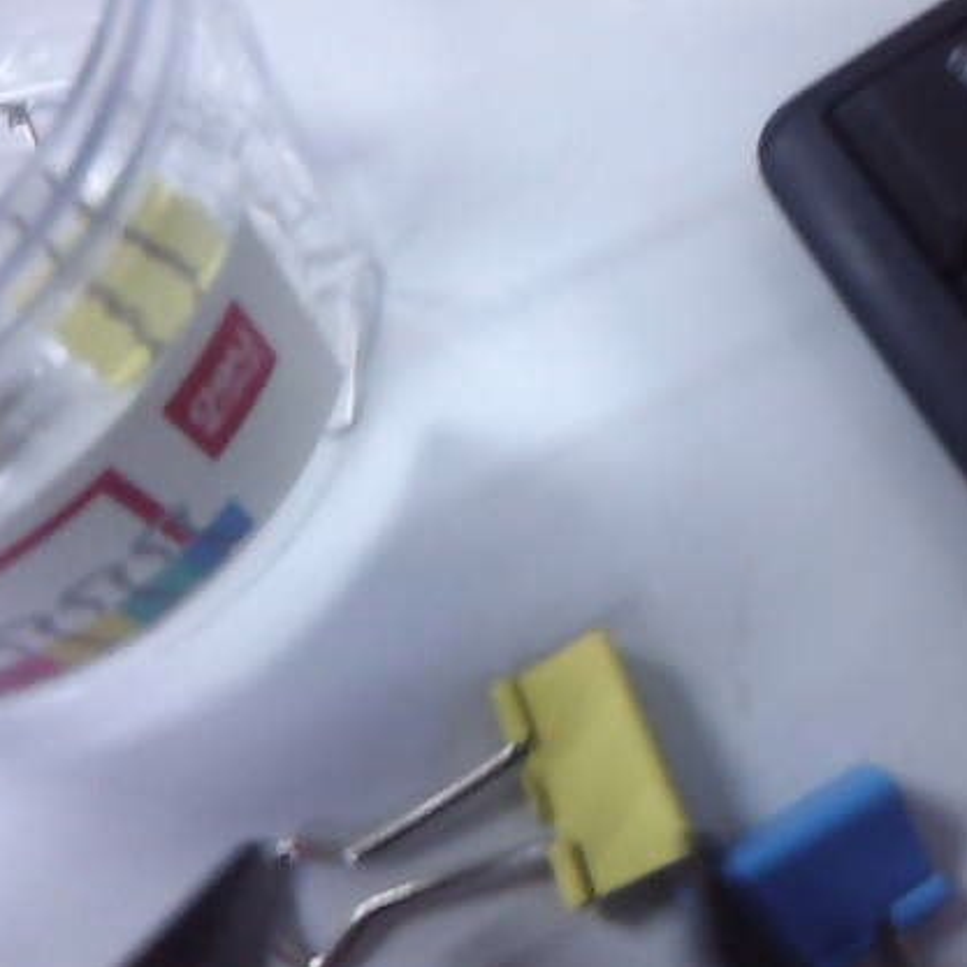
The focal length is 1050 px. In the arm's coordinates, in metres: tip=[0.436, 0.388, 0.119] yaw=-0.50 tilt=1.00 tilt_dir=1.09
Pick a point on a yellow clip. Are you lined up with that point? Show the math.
Yellow clip: at (594, 768)
Where the gripper would land, going straight down: (517, 870)
Gap right in the image ~ 0.009 m
Gap up in the image ~ 0.008 m
Image right, in the arm's axes = (cos(yaw), sin(yaw)) = (cos(-0.50), sin(-0.50)) = (0.878, -0.479)
Image up, in the arm's axes = (-sin(yaw), cos(yaw)) = (0.479, 0.878)
Move = gap right * image right + gap up * image up = 0.009 * (0.878, -0.479) + 0.008 * (0.479, 0.878) = (0.012, 0.003) m
Goal = tip + move = (0.436, 0.388) + (0.012, 0.003) = (0.448, 0.391) m
Length of the move = sqrt(0.012**2 + 0.003**2) = 0.012 m
Lined up (within 0.02 m)? 0.012 < 0.02, so yes
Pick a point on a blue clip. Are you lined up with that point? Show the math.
Blue clip: at (833, 866)
Where the gripper would land, going straight down: (517, 870)
Gap right in the image ~ 0.034 m
Gap up in the image ~ 0.000 m
Image right, in the arm's axes = (cos(yaw), sin(yaw)) = (cos(-0.50), sin(-0.50)) = (0.878, -0.479)
Image up, in the arm's axes = (-sin(yaw), cos(yaw)) = (0.479, 0.878)
Move = gap right * image right + gap up * image up = 0.034 * (0.878, -0.479) + 0.000 * (0.479, 0.878) = (0.030, -0.016) m
Goal = tip + move = (0.436, 0.388) + (0.030, -0.016) = (0.466, 0.372) m
Length of the move = sqrt(0.030**2 + (-0.016)**2) = 0.034 m
Lined up (within 0.02 m)? 0.034 >= 0.02, so no
